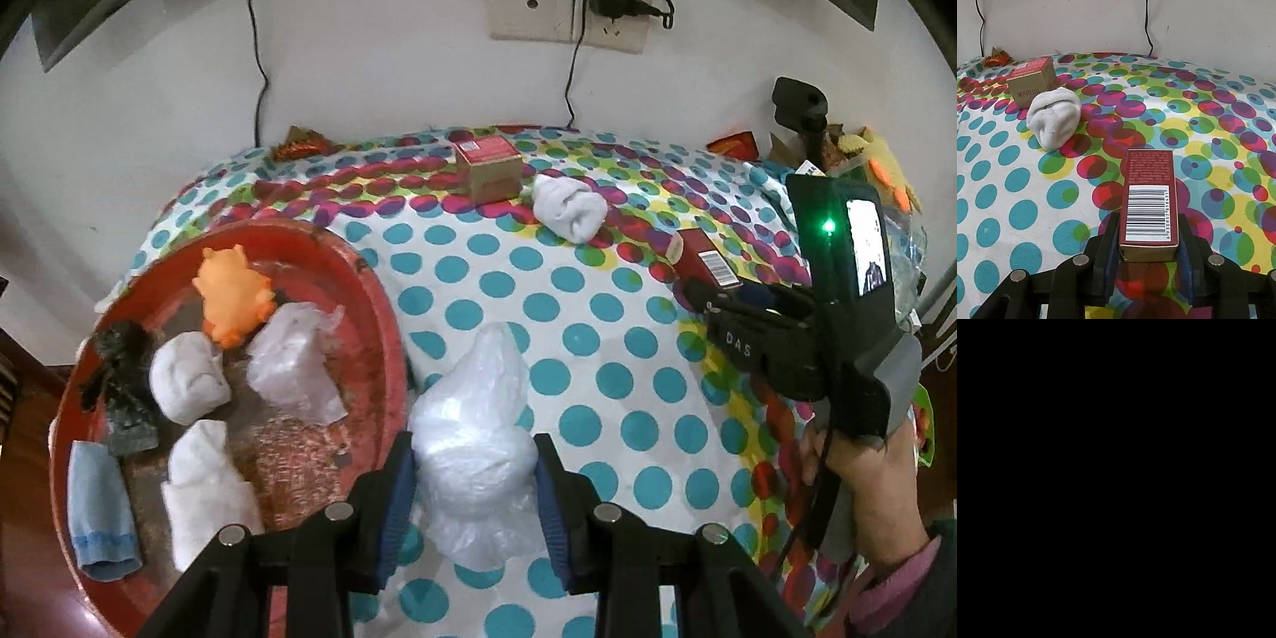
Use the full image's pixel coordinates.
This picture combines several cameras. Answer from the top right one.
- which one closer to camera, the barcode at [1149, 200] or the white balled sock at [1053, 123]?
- The barcode.
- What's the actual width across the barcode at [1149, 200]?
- About 2.1 cm.
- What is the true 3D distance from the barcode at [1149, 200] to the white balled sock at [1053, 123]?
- About 9.5 cm.
